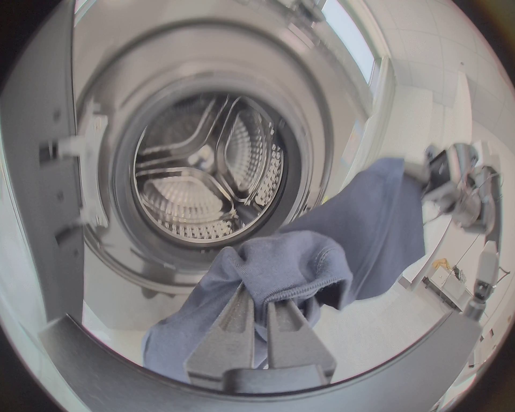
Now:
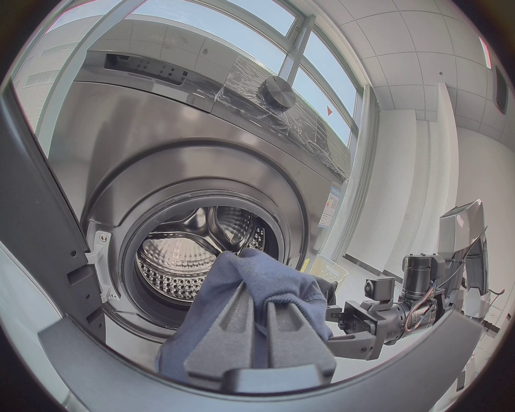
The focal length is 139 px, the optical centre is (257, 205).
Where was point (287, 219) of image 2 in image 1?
[313, 138]
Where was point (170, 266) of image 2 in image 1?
[172, 213]
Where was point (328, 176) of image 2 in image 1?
[353, 105]
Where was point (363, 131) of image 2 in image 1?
[378, 100]
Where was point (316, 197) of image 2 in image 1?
[342, 123]
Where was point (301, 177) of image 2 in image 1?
[329, 93]
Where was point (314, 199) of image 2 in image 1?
[340, 124]
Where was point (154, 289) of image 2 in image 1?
[152, 222]
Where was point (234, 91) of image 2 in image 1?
out of view
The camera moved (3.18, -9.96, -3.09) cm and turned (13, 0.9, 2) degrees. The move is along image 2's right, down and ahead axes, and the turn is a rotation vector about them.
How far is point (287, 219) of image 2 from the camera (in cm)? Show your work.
Same point in image 1: (313, 138)
Lens distortion: too large to triangulate
Depth ≈ 28.3 cm
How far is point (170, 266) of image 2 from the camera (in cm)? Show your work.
Same point in image 1: (172, 213)
Lens distortion: too large to triangulate
Depth ≈ 43.5 cm
